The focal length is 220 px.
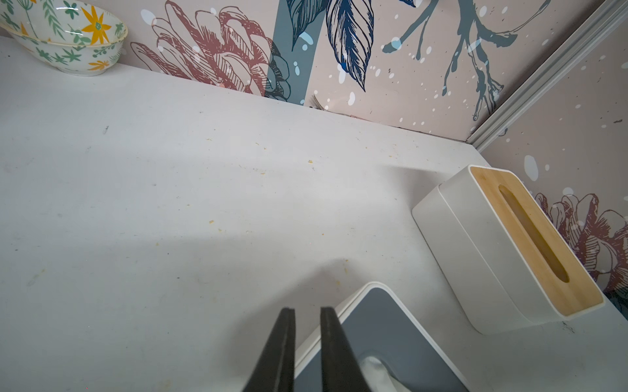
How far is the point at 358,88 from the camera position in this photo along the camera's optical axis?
0.509 m

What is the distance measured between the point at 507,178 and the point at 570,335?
0.233 meters

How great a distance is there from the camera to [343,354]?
0.221 feet

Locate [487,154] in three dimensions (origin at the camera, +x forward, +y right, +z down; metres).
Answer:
(0.683, 0.551, -0.108)

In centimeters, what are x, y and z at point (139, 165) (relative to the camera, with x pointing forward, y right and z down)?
(24.9, -19.3, -2.7)

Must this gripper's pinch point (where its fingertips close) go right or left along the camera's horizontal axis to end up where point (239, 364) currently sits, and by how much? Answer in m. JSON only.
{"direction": "left", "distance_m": 0.056}

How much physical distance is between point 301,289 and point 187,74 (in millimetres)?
404

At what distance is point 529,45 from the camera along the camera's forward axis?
0.540 meters

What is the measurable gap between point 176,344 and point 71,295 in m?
0.085

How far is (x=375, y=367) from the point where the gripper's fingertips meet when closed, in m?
0.097

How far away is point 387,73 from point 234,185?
0.433 meters

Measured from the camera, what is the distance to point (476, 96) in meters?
0.617

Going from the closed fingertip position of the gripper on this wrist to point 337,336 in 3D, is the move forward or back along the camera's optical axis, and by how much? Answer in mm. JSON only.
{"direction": "back", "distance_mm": 20}

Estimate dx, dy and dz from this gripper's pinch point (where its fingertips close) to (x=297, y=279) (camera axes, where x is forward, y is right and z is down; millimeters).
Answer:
(137, -13, 36)

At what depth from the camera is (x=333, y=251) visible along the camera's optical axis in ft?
0.880

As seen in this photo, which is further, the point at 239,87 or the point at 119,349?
the point at 239,87

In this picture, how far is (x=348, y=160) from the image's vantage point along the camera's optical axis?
0.395m

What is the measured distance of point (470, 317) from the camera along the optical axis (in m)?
0.272

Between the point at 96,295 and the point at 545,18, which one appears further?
the point at 545,18

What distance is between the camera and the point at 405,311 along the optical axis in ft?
0.597

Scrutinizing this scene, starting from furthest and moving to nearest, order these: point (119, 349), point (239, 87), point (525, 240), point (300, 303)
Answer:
point (239, 87), point (525, 240), point (300, 303), point (119, 349)

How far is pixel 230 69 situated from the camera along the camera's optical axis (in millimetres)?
414

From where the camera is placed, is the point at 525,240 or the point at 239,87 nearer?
the point at 525,240

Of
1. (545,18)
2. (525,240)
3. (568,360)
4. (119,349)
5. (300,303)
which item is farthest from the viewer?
(545,18)

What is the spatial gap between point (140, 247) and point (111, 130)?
157 mm

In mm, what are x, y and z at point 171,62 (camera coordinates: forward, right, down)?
(384, -241, -211)

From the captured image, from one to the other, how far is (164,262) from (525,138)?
2.769ft
